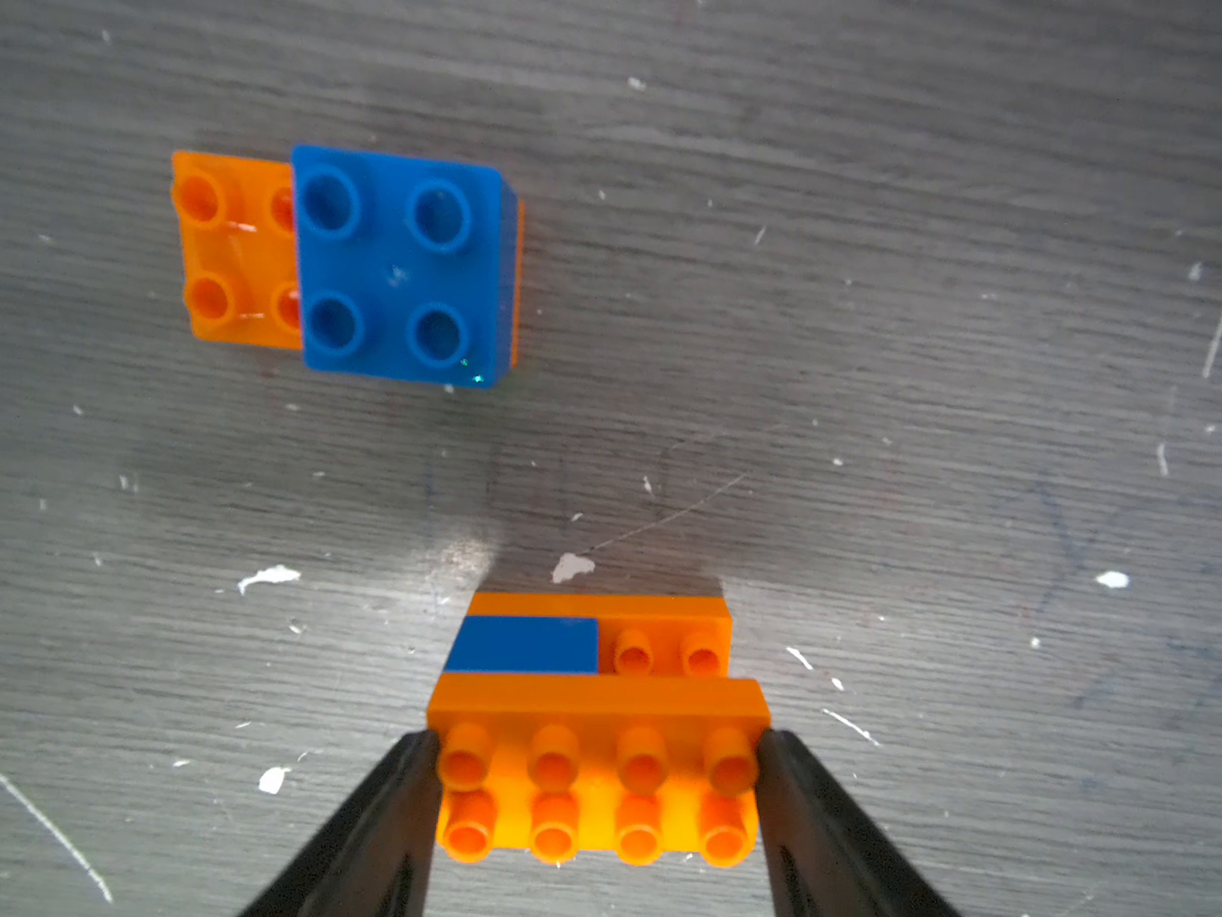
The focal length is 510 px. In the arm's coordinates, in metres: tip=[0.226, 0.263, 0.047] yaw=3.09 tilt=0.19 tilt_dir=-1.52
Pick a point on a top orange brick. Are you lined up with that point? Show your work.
Top orange brick: pixel (600, 802)
Where the gripper would land: (620, 753)
Error right in the image ≈ -0.003 m
Error up in the image ≈ -0.004 m
Image right, in the arm's axes = (cos(yaw), sin(yaw)) = (cos(3.09), sin(3.09)) = (-0.999, 0.052)
Image up, in the arm's axes = (-sin(yaw), cos(yaw)) = (-0.052, -0.999)
Move = error right × image right + error up × image up = -0.003 × (-0.999, 0.052) + (-0.004) × (-0.052, -0.999) = (0.003, 0.004) m
Target = tip + move = (0.226, 0.263) + (0.003, 0.004) = (0.229, 0.267) m
Length of the move = √(0.003² + 0.004²) = 0.005 m
Lined up (within 0.02 m)? 0.005 < 0.02, so yes
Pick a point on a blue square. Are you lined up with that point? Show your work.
Blue square: pixel (396, 262)
Where the gripper would land: (620, 753)
Error right in the image ≈ -0.035 m
Error up in the image ≈ 0.080 m
Image right, in the arm's axes = (cos(yaw), sin(yaw)) = (cos(3.09), sin(3.09)) = (-0.999, 0.052)
Image up, in the arm's axes = (-sin(yaw), cos(yaw)) = (-0.052, -0.999)
Move = error right × image right + error up × image up = -0.035 × (-0.999, 0.052) + 0.080 × (-0.052, -0.999) = (0.031, -0.082) m
Target = tip + move = (0.226, 0.263) + (0.031, -0.082) = (0.257, 0.181) m
Length of the move = √(0.031² + (-0.082)²) = 0.088 m
Lined up (within 0.02 m)? 0.088 ≥ 0.02, so no
